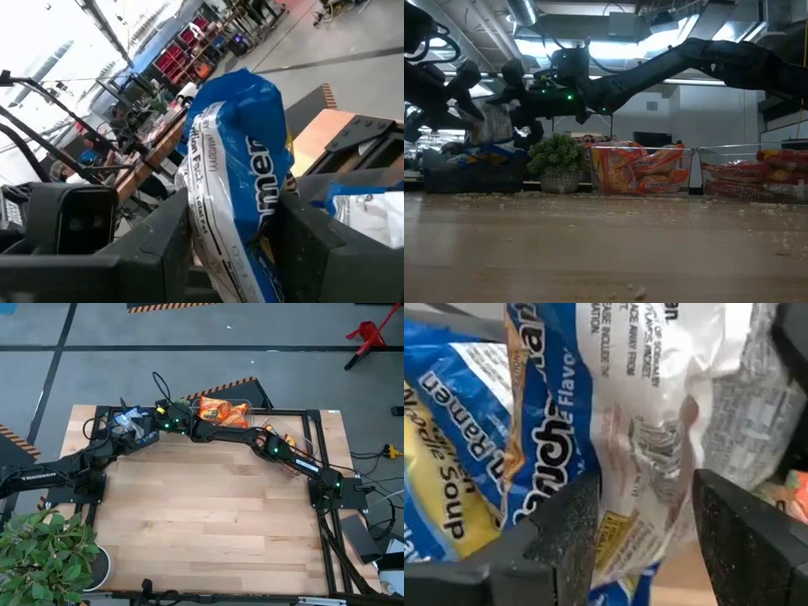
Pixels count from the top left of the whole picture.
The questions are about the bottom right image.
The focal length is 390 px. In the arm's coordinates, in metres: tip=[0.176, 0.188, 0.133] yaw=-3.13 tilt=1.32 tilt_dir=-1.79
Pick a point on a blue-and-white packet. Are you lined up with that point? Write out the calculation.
Blue-and-white packet: pixel (665, 376)
Where the gripper would land, going straight down: (644, 484)
Error right in the image ≈ -0.020 m (as if seen from straight overhead; perspective puts the point's pixel right of the landing spot)
Error up in the image ≈ 0.005 m
Image right, in the arm's axes = (cos(yaw), sin(yaw)) = (cos(-3.13), sin(-3.13)) = (-1.000, -0.012)
Image up, in the arm's axes = (-sin(yaw), cos(yaw)) = (0.012, -1.000)
Move = error right × image right + error up × image up = -0.020 × (-1.000, -0.012) + 0.005 × (0.012, -1.000) = (0.020, -0.005) m
Goal = tip + move = (0.176, 0.188) + (0.020, -0.005) = (0.196, 0.183) m
Length of the move = √(0.020² + (-0.005)²) = 0.021 m
Lined up (within 0.02 m)? 0.021 ≥ 0.02, so no
